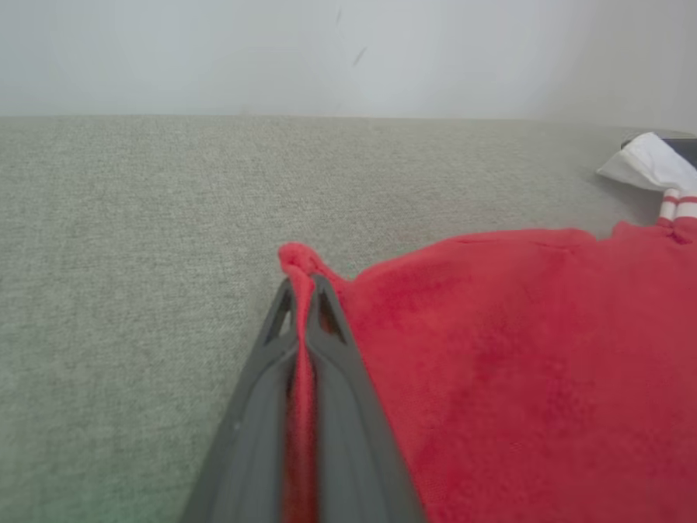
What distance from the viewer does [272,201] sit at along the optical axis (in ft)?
0.571

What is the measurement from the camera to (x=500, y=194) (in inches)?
9.30

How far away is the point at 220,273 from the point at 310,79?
33.3cm

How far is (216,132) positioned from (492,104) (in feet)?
1.376

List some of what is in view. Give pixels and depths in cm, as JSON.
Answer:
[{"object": "pale wall", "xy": [266, 43], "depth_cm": 36.1}]

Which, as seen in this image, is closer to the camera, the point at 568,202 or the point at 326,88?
the point at 568,202

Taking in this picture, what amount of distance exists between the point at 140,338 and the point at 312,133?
18.2cm

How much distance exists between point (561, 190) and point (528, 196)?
0.035 meters

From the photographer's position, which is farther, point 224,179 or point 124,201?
point 224,179

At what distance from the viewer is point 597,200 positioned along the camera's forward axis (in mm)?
258

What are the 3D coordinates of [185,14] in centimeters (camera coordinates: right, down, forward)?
(-14.1, -21.6, 31.6)

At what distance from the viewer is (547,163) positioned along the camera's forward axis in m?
0.291

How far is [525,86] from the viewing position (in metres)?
0.523

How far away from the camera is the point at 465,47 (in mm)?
450

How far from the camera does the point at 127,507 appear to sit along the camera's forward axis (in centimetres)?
7.8

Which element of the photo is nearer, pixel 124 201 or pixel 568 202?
pixel 124 201

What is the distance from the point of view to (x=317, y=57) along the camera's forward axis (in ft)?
1.276

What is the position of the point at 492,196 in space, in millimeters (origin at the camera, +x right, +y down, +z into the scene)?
(82, -37, 232)
